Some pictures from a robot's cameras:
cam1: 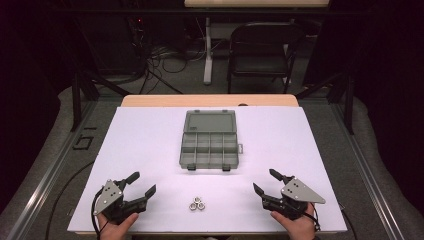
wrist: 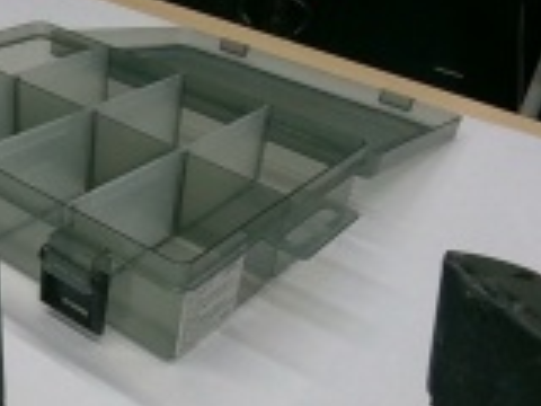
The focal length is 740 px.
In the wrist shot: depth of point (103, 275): 23 centimetres
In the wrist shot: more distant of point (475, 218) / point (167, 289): point (475, 218)
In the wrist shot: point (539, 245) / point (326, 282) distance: 11 centimetres
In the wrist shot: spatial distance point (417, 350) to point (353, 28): 199 centimetres
